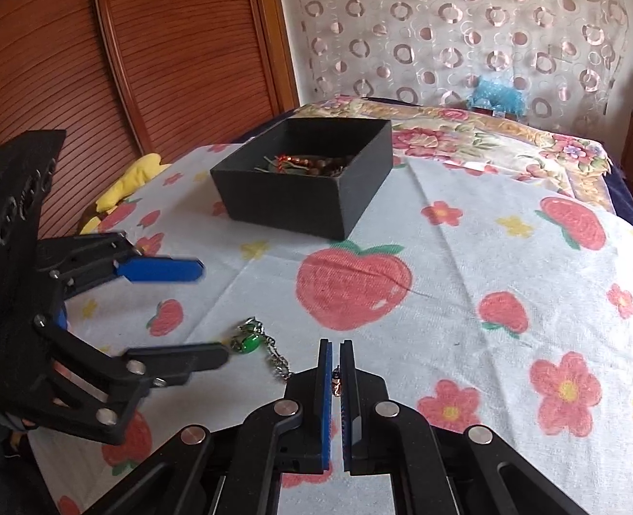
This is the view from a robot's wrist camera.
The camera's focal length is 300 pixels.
What is the depth value of the spot at pixel (171, 359)? Roughly is fine. Reply in plain English.
Maybe 12 cm.

What's the camera's distance to the spot at pixel (445, 262)? Roughly is fine. Reply in plain English.
Approximately 20 cm.

Is the separation between the spot at pixel (433, 187) and the camera under 10 cm? Write 1 for yes and 0 for no.
0

Can you tell me whether the spot at pixel (314, 121) or the spot at pixel (456, 158) is closer to the camera? Reply in plain English.
That would be the spot at pixel (314, 121).

Where along the depth axis is the spot at pixel (427, 260), counting from the camera? Roughly is fine. Reply in plain English.
It's roughly 20 cm from the lens.

Distance of the spot at pixel (171, 359) relative to the spot at pixel (217, 303)? Roughly is fine. Reply in plain English.
About 9 cm, straight-line.

